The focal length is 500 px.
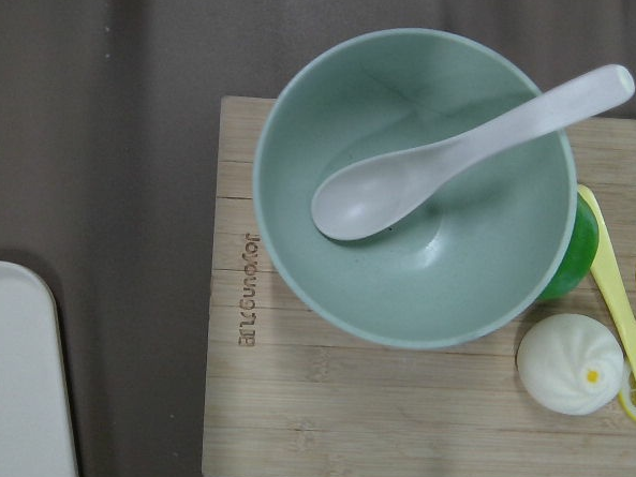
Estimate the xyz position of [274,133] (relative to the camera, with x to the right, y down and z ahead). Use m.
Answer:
(-0.019, -0.045, 0.212)

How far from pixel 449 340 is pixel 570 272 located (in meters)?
0.11

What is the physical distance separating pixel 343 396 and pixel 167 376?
0.374ft

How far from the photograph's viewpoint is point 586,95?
0.20 metres

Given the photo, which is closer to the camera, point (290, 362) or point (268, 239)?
point (268, 239)

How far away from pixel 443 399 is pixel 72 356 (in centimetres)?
24.1

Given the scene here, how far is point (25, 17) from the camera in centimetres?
31.7

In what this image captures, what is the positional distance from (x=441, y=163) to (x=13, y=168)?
269 millimetres

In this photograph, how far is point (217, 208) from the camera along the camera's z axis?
1.020ft

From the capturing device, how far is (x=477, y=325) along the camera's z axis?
0.678 ft

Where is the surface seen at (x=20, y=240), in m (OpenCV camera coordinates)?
(-0.192, 0.001, 0.319)

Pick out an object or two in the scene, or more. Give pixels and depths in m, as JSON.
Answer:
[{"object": "mint bowl", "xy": [399, 287], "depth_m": 0.251}, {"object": "wooden board", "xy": [291, 404], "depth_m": 0.315}, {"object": "bun", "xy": [567, 363], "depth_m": 0.291}]

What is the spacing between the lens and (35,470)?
12.47 inches

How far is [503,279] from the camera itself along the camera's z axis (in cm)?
22.7

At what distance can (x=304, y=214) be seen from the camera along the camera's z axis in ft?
0.81

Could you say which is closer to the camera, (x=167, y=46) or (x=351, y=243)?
(x=351, y=243)

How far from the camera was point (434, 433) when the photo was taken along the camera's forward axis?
1.051 ft

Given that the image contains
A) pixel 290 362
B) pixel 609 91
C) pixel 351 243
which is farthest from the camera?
pixel 290 362
